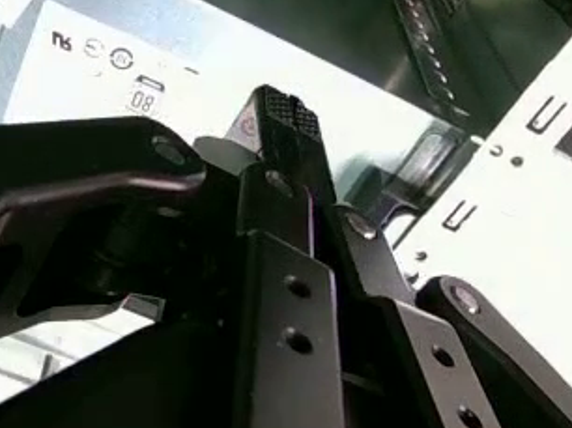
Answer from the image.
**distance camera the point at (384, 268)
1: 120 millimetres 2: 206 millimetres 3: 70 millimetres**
1

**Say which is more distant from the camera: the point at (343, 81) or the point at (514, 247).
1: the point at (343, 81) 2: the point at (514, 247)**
2

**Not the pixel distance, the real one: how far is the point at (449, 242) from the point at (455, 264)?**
9 millimetres

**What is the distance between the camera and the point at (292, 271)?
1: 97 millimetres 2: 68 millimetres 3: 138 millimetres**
1

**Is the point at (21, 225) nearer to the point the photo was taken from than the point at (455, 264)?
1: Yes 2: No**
1

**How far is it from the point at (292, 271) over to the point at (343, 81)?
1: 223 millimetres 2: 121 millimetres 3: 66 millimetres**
2

